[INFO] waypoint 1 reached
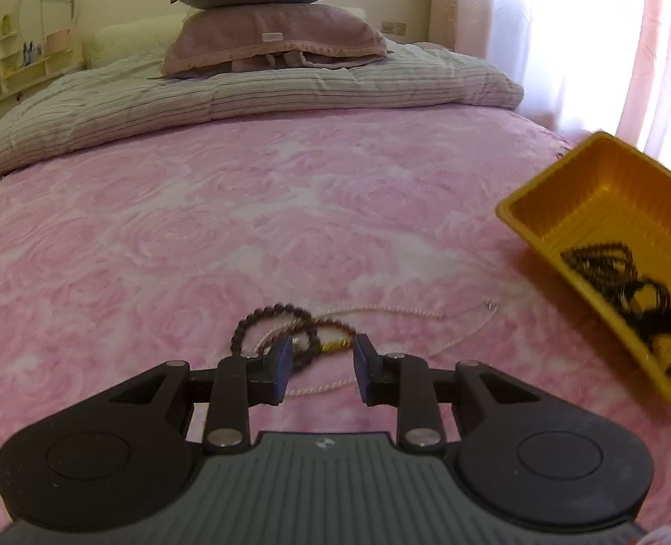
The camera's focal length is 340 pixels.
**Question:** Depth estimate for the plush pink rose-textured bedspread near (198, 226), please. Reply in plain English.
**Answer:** The camera sees the plush pink rose-textured bedspread near (198, 226) at a depth of 0.329 m.

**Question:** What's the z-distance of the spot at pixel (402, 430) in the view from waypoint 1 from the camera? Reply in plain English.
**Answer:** Judging by eye, the spot at pixel (402, 430) in the view from waypoint 1 is 0.064 m from the camera.

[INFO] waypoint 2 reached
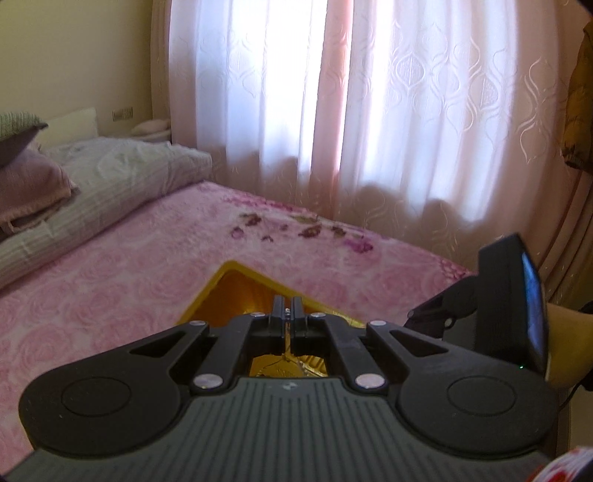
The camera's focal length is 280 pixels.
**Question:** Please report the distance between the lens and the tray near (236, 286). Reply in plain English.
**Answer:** Judging by eye, the tray near (236, 286) is 0.334 m from the camera.

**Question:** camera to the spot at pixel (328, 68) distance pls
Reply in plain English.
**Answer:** From where the picture was taken, the spot at pixel (328, 68) is about 0.959 m away.

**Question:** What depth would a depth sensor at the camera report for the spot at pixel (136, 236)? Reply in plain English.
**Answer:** From the lens, the spot at pixel (136, 236) is about 0.595 m away.

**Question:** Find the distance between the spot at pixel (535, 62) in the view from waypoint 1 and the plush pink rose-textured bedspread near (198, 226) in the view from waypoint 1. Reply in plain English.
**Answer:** Measured point to point, the spot at pixel (535, 62) in the view from waypoint 1 and the plush pink rose-textured bedspread near (198, 226) in the view from waypoint 1 are 1.586 m apart.

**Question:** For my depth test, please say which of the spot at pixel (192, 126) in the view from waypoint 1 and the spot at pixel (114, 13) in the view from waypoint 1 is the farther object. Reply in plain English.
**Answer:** Measured from the camera, the farther of the spot at pixel (192, 126) in the view from waypoint 1 and the spot at pixel (114, 13) in the view from waypoint 1 is the spot at pixel (114, 13) in the view from waypoint 1.

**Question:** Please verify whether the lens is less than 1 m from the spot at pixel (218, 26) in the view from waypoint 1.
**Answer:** Yes.

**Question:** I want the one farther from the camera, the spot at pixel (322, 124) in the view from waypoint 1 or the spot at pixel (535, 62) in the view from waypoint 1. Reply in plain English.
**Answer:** Comparing the spot at pixel (535, 62) in the view from waypoint 1 and the spot at pixel (322, 124) in the view from waypoint 1, the more distant object is the spot at pixel (535, 62) in the view from waypoint 1.

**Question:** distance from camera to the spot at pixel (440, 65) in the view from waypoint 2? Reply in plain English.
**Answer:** The range from the camera to the spot at pixel (440, 65) in the view from waypoint 2 is 0.788 m.

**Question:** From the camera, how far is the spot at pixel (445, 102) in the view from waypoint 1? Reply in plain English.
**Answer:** Measured from the camera, the spot at pixel (445, 102) in the view from waypoint 1 is 0.727 m away.

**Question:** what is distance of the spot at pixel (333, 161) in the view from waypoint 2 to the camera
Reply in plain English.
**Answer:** Measured from the camera, the spot at pixel (333, 161) in the view from waypoint 2 is 1.149 m away.

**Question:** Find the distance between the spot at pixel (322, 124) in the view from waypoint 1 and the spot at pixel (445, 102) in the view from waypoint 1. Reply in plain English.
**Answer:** The distance separating the spot at pixel (322, 124) in the view from waypoint 1 and the spot at pixel (445, 102) in the view from waypoint 1 is roughly 0.363 m.

